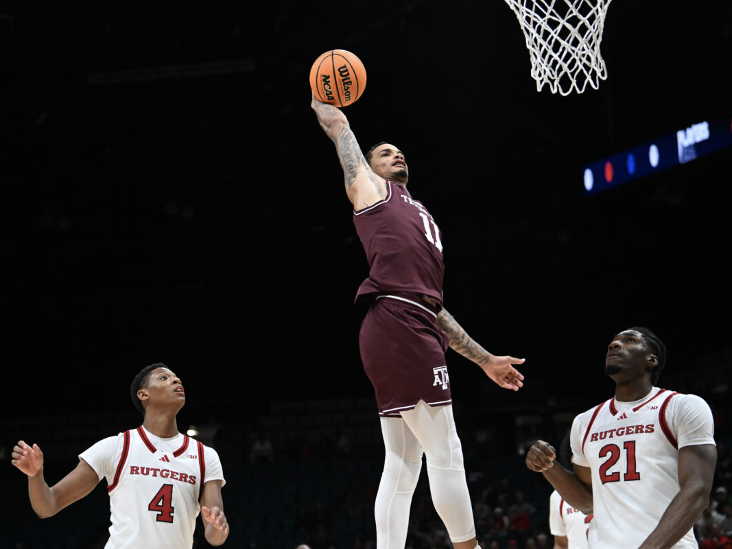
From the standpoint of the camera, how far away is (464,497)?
429 centimetres

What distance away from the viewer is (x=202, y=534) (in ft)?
55.1

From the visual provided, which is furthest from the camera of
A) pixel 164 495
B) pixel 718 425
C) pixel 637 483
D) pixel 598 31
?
pixel 718 425

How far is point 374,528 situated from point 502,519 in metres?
2.86

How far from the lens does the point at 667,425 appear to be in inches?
159

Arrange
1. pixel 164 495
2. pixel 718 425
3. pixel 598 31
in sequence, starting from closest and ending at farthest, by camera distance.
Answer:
1. pixel 164 495
2. pixel 598 31
3. pixel 718 425

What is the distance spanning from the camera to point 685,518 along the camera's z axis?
3723 millimetres

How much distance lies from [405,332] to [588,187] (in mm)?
11004

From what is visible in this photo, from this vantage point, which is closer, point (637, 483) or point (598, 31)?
point (637, 483)

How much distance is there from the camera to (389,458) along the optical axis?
14.6 ft

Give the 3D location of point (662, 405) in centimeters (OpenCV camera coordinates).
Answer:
(129, 57, 413)

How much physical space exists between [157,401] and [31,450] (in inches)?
30.6

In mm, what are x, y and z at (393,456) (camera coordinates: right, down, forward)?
(130, 861, 4478)

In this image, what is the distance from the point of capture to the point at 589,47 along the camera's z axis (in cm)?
626

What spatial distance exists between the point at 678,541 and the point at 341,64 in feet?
9.16

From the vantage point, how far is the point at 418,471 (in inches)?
179

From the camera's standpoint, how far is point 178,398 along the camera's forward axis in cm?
498

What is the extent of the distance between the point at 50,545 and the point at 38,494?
42.9 ft

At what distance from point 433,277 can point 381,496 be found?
43.6 inches

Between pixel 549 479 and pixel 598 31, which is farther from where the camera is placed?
pixel 598 31

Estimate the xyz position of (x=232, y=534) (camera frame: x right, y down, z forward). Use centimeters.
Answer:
(-237, 461, 1670)

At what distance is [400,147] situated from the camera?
58.7 feet

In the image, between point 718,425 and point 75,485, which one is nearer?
point 75,485
